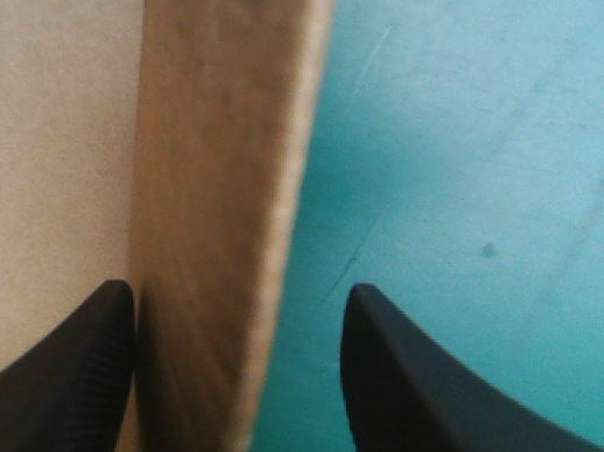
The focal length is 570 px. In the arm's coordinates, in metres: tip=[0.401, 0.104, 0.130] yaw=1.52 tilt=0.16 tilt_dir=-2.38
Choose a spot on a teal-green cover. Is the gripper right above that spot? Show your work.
Teal-green cover: at (465, 154)
Spot straight below the gripper: (255, 244)
Error right in the picture ≈ 0.056 m
Error up in the picture ≈ 0.029 m
Picture right, in the arm's axes = (cos(yaw), sin(yaw)) = (cos(1.52), sin(1.52)) = (0.051, 0.999)
Picture up, in the arm's axes = (-sin(yaw), cos(yaw)) = (-0.999, 0.051)
Move = error right · picture right + error up · picture up = 0.056 · (0.051, 0.999) + 0.029 · (-0.999, 0.051) = (-0.026, 0.057) m
Target = tip + move = (0.401, 0.104) + (-0.026, 0.057) = (0.375, 0.161) m
Distance to move = √((-0.026)² + 0.057²) = 0.063 m
Lined up (within 0.02 m)? 0.063 ≥ 0.02, so no
